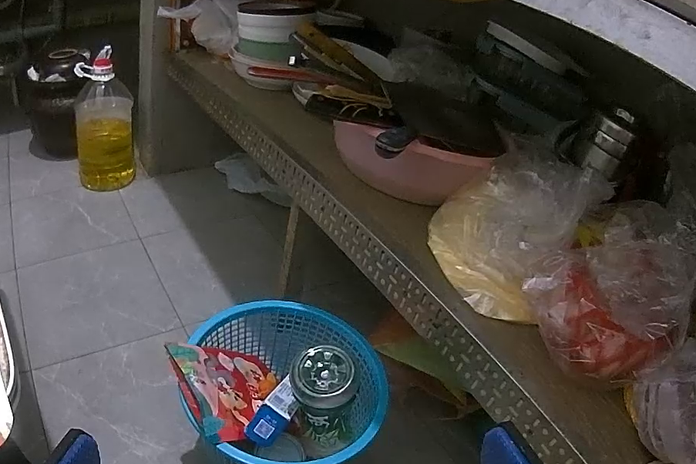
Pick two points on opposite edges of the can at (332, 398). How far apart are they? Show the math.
Physical span ≈ 5.5 cm
Opposite edges: (300, 405), (355, 394)
Span in the image = sqrt((355 - 300)^2 + (405 - 394)^2) = 56 px
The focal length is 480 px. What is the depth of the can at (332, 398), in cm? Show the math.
Distance from the camera = focal length * physical span / span in the image = 480 * 5.5 / 56 = 47.1 cm
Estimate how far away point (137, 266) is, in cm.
98.4
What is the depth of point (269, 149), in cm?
70.0
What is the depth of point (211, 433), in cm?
48.0
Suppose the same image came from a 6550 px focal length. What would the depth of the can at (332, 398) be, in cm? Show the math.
Distance from the camera = focal length * physical span / span in the image = 6550 * 5.5 / 56 = 643.3 cm
